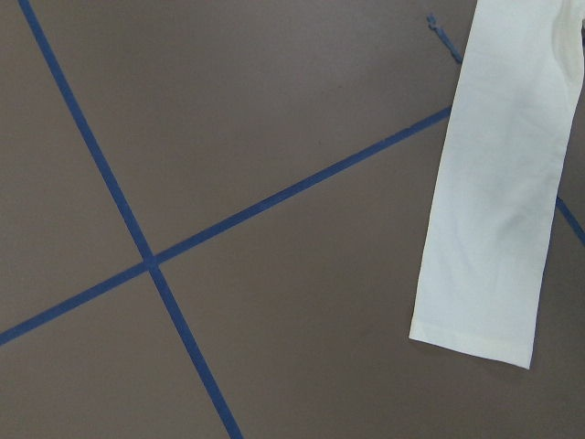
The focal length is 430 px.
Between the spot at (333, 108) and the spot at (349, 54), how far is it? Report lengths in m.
0.071 metres
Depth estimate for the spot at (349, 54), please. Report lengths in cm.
47.7 centimetres
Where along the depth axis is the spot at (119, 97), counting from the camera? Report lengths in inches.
17.3 inches
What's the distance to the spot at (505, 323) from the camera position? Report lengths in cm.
41.6 centimetres
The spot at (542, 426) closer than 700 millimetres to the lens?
yes
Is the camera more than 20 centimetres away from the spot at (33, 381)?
yes
